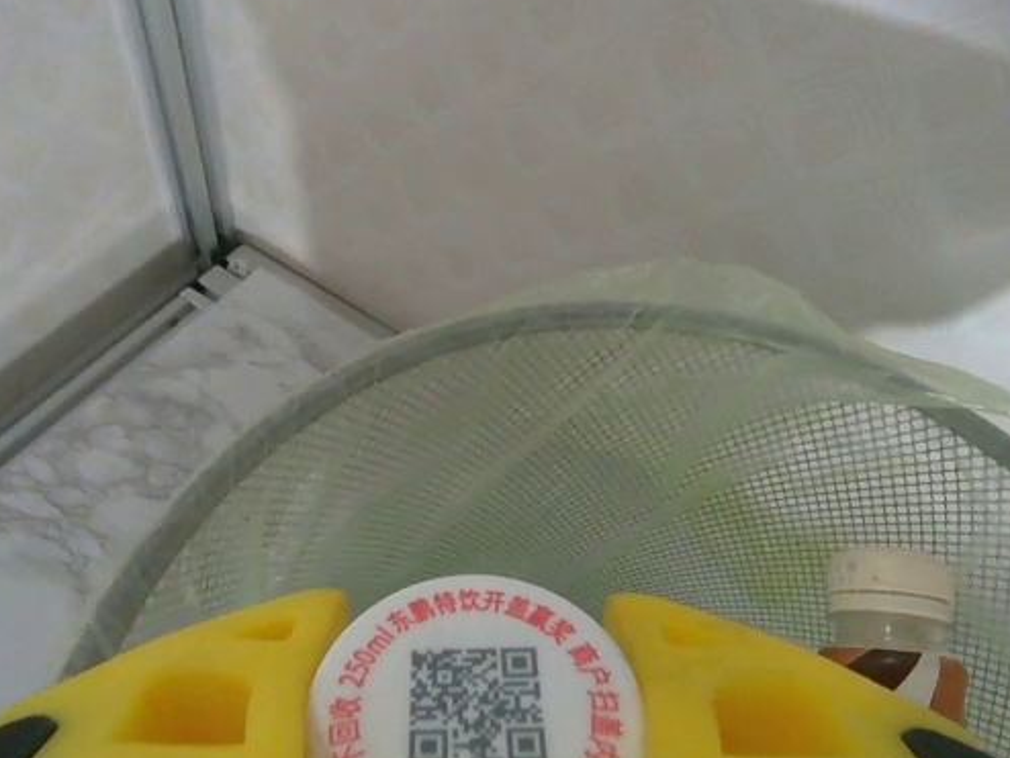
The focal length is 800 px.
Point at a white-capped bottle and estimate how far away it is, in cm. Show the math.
Pixel: (477, 709)
Endpoints: (309, 728), (640, 728)
Size in pixels = 640 − 309 = 331 px
Real size ≈ 2.7 cm
Depth = focal length × real size ÷ size in pixels = 800 × 2.7 ÷ 331 = 6.5 cm
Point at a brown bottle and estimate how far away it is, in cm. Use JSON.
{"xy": [892, 618], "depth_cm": 21.6}
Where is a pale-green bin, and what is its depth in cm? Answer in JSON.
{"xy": [636, 321], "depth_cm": 22.2}
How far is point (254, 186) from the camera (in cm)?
56.1
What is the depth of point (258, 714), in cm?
6.6
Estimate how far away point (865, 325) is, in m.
0.36
